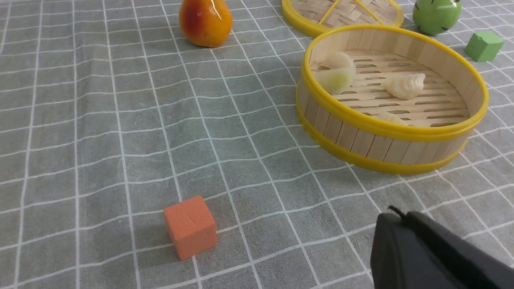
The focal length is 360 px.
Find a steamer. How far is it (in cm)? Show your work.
Pixel: (361, 140)
Endpoints: (301, 78), (480, 122)
Size in pixels = √((480 − 301)² + (122 − 78)²) = 184 px
Actual size ≈ 20.1 cm
Distance from the camera = focal length × actual size / size in pixels = 360 × 20.1 / 184 = 39.3 cm
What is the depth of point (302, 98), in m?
0.44
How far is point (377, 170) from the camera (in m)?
0.41
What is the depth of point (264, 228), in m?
0.35
